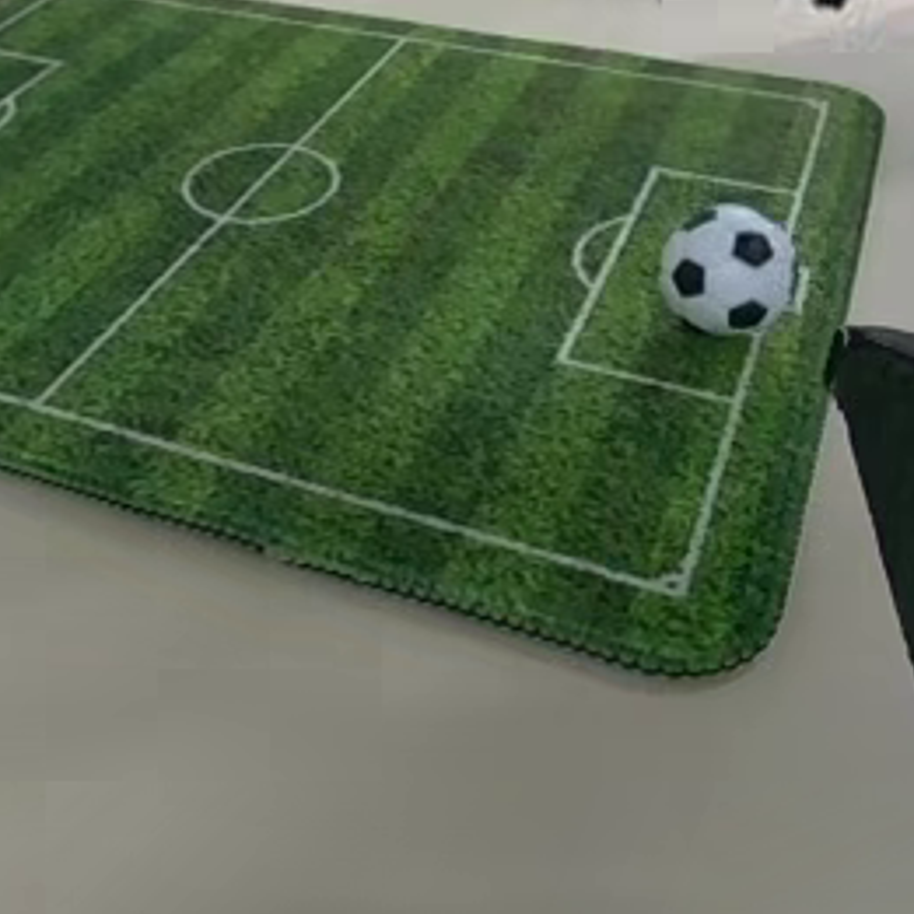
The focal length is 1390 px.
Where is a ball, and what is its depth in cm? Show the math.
Location: (730, 267)
Opposite edges: (660, 269), (796, 269)
Span in the image = 796 - 660 = 136 px
Real span ~ 2.3 cm
Distance from the camera = focal length * real span / span in the image = 1390 * 2.3 / 136 = 23.5 cm
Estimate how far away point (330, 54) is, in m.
0.35
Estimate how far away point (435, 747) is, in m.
0.17
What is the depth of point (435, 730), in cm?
16.9
